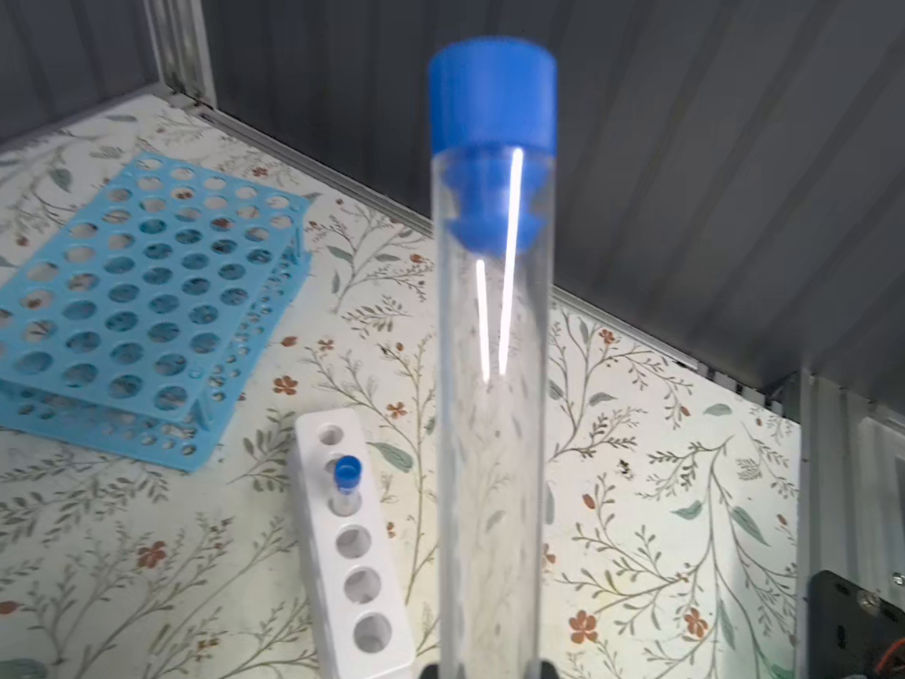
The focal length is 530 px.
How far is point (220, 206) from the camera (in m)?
0.38
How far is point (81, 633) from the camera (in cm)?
26.3
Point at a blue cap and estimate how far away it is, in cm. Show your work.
Position in the image: (493, 76)
Endpoints: (429, 95), (555, 95)
Apparent size = 555 − 429 = 126 px
Physical size ≈ 1.5 cm
Distance = focal length × physical size ÷ apparent size = 530 × 1.5 ÷ 126 = 6.3 cm
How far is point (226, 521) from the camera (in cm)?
31.1
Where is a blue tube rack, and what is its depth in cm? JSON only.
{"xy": [111, 348], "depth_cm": 29.4}
